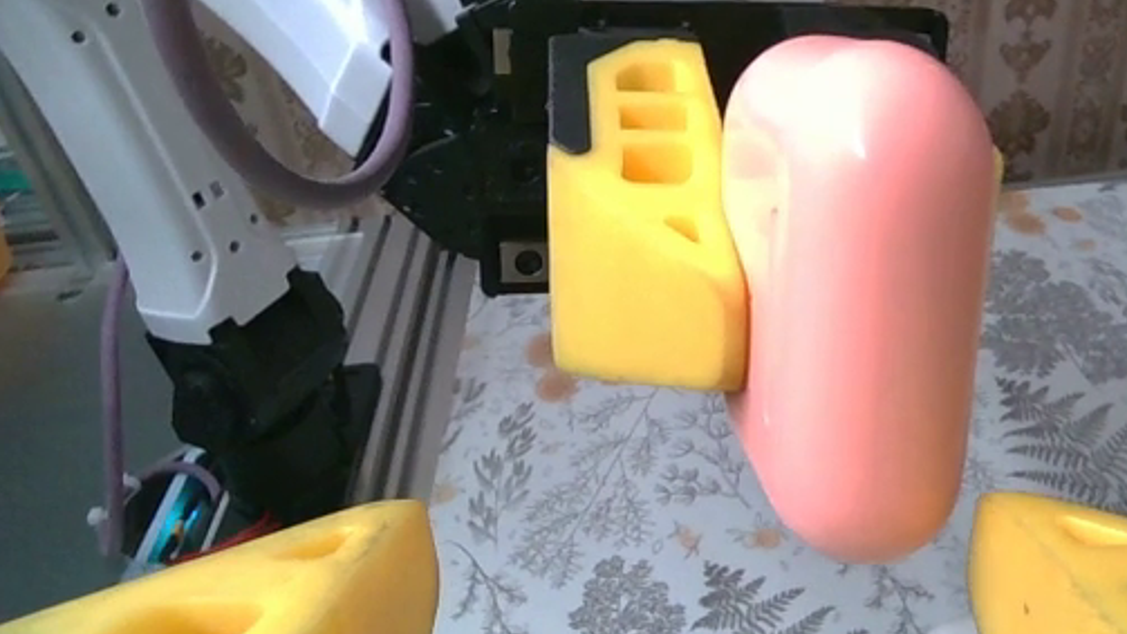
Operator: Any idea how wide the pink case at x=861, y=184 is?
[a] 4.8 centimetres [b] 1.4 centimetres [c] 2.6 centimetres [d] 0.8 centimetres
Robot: c
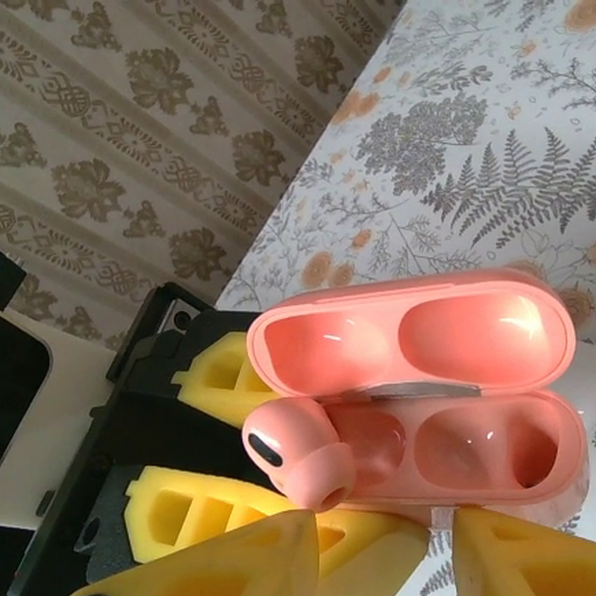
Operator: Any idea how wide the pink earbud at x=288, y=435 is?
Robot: 1.4 centimetres
